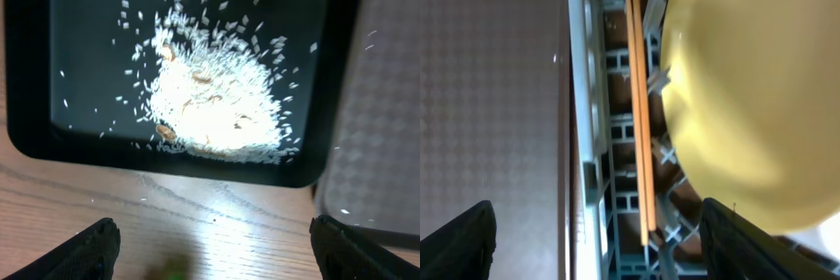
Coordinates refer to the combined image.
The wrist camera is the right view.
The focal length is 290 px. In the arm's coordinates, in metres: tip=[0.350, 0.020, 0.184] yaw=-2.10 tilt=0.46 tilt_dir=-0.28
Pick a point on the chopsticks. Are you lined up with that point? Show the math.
Chopsticks: at (641, 103)
Spot straight below the gripper: (616, 160)
Offset right in the picture ≈ 0.023 m
Offset up in the picture ≈ 0.054 m
Picture right, in the arm's axes = (cos(yaw), sin(yaw)) = (cos(-2.10), sin(-2.10)) = (-0.505, -0.863)
Picture up, in the arm's axes = (-sin(yaw), cos(yaw)) = (0.863, -0.505)
Move = offset right * picture right + offset up * picture up = 0.023 * (-0.505, -0.863) + 0.054 * (0.863, -0.505) = (0.035, -0.047) m
Target = tip + move = (0.350, 0.020) + (0.035, -0.047) = (0.385, -0.027) m
Length of the move = sqrt(0.035^2 + (-0.047)^2) = 0.059 m
Lined up (within 0.02 m)? 0.059 >= 0.02, so no
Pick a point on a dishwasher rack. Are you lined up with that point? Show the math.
Dishwasher rack: at (594, 67)
Spot straight below the gripper: (616, 160)
Offset right in the picture ≈ -0.012 m
Offset up in the picture ≈ 0.073 m
Picture right, in the arm's axes = (cos(yaw), sin(yaw)) = (cos(-2.10), sin(-2.10)) = (-0.505, -0.863)
Picture up, in the arm's axes = (-sin(yaw), cos(yaw)) = (0.863, -0.505)
Move = offset right * picture right + offset up * picture up = -0.012 * (-0.505, -0.863) + 0.073 * (0.863, -0.505) = (0.069, -0.027) m
Target = tip + move = (0.350, 0.020) + (0.069, -0.027) = (0.419, -0.007) m
Length of the move = sqrt(0.069^2 + (-0.027)^2) = 0.074 m
Lined up (within 0.02 m)? 0.074 >= 0.02, so no
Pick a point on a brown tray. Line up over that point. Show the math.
Brown tray: at (436, 94)
Spot straight below the gripper: (616, 160)
Offset right in the picture ≈ -0.193 m
Offset up in the picture ≈ 0.065 m
Picture right, in the arm's axes = (cos(yaw), sin(yaw)) = (cos(-2.10), sin(-2.10)) = (-0.505, -0.863)
Picture up, in the arm's axes = (-sin(yaw), cos(yaw)) = (0.863, -0.505)
Move = offset right * picture right + offset up * picture up = -0.193 * (-0.505, -0.863) + 0.065 * (0.863, -0.505) = (0.154, 0.134) m
Target = tip + move = (0.350, 0.020) + (0.154, 0.134) = (0.504, 0.154) m
Length of the move = sqrt(0.154^2 + 0.134^2) = 0.204 m
Lined up to begin with (within 0.02 m)? 0.204 >= 0.02, so no
